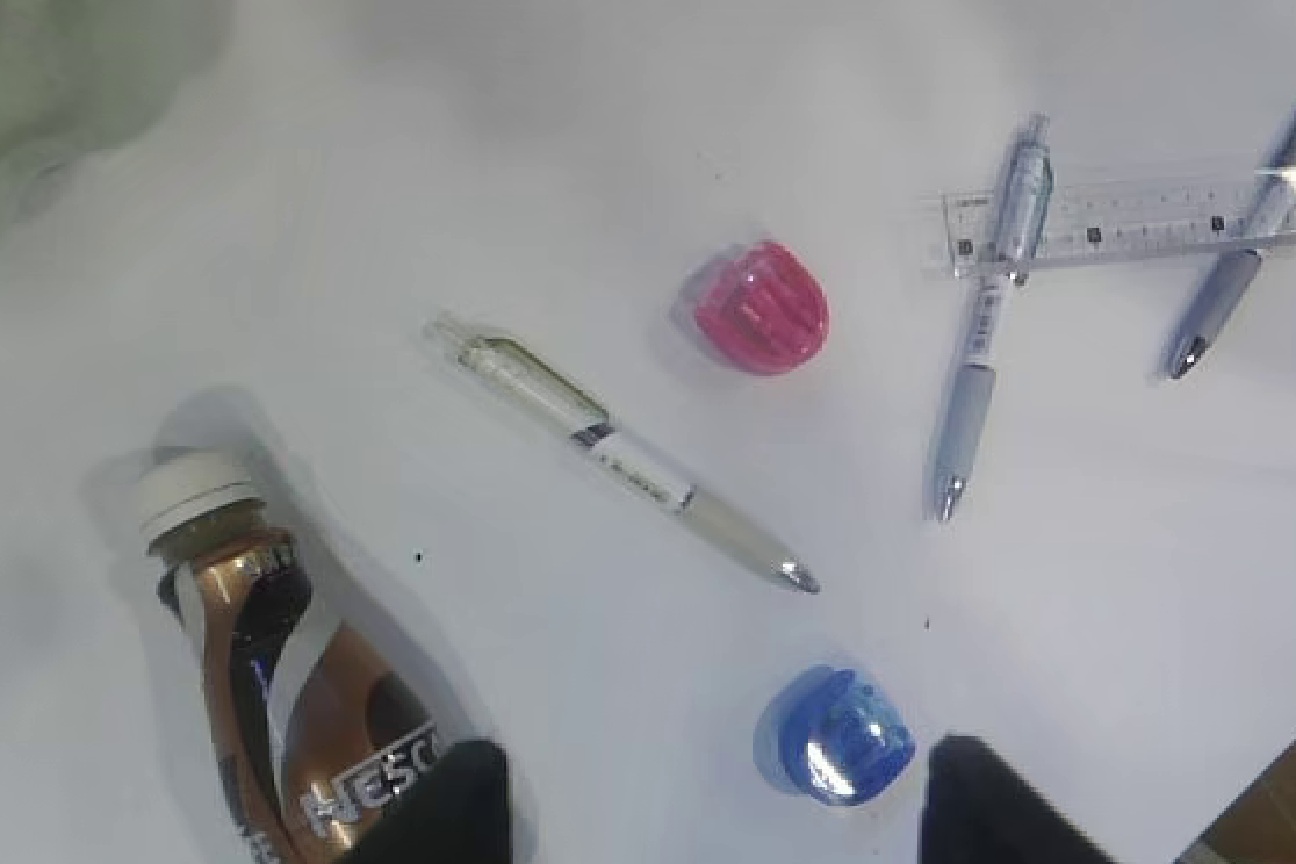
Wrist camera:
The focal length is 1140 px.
Edge to edge, the blue pencil sharpener spans 41 millimeters.
The distance between the lens and the blue pencil sharpener is 366 millimeters.
